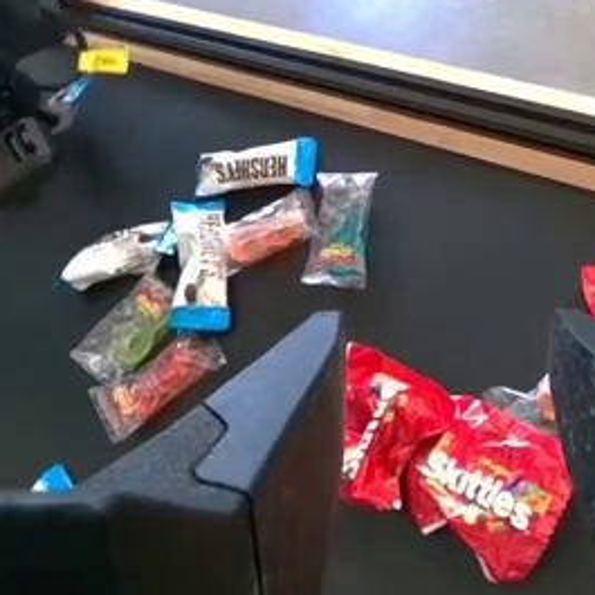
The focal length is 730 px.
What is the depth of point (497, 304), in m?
0.39
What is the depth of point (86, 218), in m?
0.51
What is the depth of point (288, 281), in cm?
43.4
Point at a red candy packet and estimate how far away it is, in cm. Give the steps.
Position in the image: (398, 403)
Endpoints: (393, 509), (399, 363)
Size in the image = √((399 − 393)² + (509 − 363)²) = 146 px
Real size ≈ 7.0 cm
Depth = focal length × real size / size in the image = 730 × 7.0 / 146 = 35.0 cm
